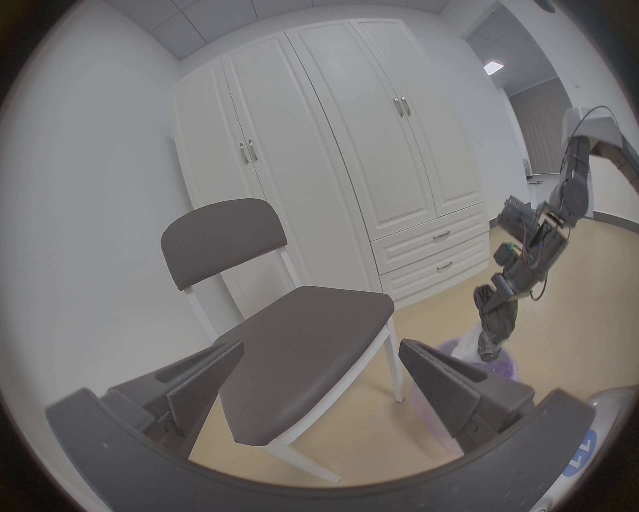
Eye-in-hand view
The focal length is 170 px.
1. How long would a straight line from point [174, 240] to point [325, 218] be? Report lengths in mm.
Roughly 607 mm.
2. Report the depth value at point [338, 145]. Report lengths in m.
Around 0.709 m.
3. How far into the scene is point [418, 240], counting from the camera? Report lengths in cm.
81.3 cm from the camera.
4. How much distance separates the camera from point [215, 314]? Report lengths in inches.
Roughly 37.9 in.
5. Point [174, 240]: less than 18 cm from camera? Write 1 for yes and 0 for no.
0
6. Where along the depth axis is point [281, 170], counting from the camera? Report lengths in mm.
The camera is 736 mm from point [281, 170].
